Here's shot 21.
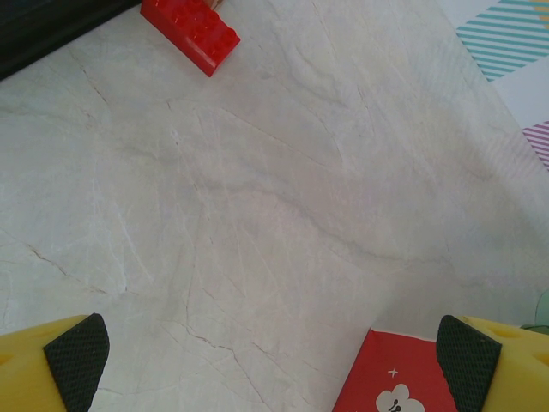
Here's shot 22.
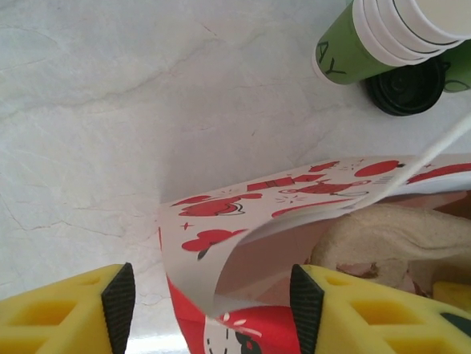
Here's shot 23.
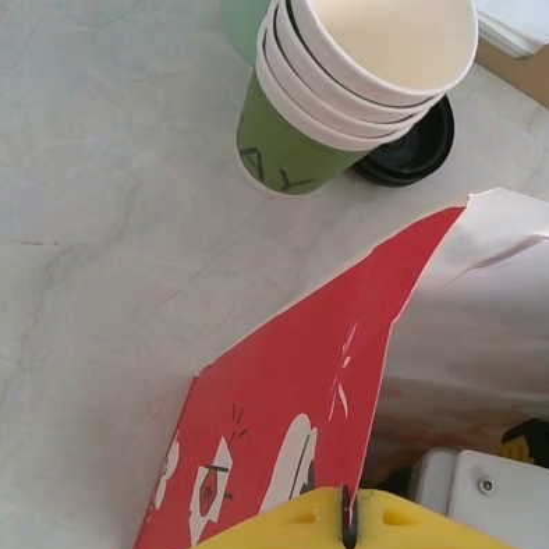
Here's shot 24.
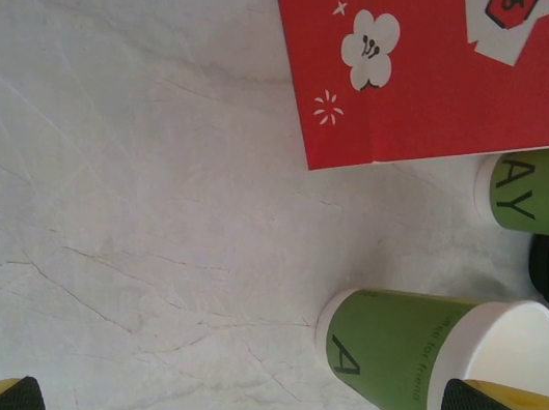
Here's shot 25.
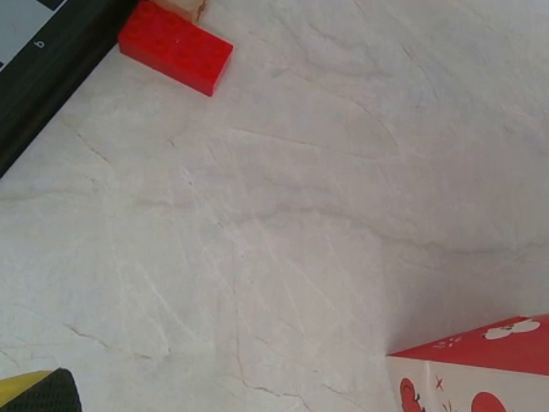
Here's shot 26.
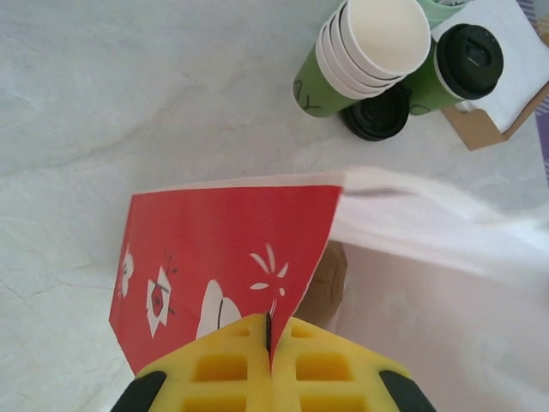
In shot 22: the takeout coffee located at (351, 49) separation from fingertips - 28.8 cm
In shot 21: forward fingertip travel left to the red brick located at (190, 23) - 19.7 cm
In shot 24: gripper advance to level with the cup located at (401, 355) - 8.9 cm
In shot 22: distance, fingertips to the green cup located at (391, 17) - 25.6 cm
